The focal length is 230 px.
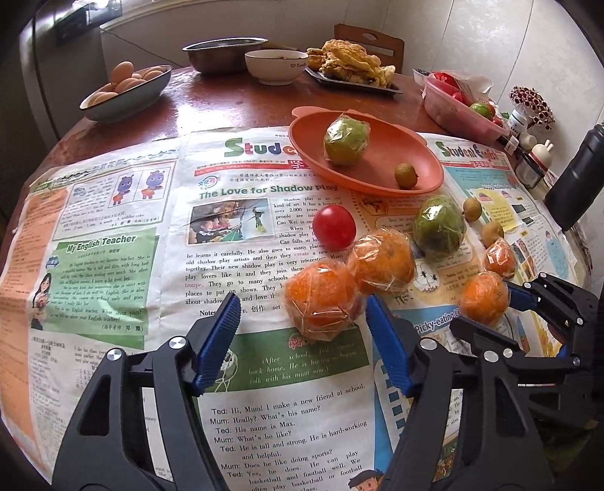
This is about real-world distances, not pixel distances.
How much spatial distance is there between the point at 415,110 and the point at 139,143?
474 mm

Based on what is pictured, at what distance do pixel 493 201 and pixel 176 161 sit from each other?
38.2 centimetres

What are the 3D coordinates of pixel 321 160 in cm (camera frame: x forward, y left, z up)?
(20.3, -1.7, 7.4)

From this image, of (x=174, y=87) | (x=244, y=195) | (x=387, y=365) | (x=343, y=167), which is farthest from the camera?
(x=174, y=87)

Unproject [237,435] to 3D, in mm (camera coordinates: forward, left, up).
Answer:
(86, 33, -100)

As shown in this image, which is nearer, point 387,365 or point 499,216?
point 387,365

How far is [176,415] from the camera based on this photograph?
0.04 meters

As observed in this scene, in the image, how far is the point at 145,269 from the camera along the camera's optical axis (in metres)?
0.13

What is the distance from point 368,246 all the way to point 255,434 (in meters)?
0.12

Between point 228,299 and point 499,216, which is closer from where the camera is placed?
point 228,299

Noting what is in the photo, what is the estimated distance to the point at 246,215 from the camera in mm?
164

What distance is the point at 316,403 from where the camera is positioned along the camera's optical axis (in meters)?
0.10

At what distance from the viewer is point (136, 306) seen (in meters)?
0.12

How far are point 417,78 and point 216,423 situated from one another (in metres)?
0.76

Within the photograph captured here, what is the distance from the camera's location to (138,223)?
0.15 meters

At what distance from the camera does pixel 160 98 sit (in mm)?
298

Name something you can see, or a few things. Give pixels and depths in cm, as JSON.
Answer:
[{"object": "plastic-wrapped orange", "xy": [321, 298], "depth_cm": 10.2}, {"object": "newspaper", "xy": [242, 227], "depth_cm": 15.8}]

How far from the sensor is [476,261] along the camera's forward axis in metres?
0.17
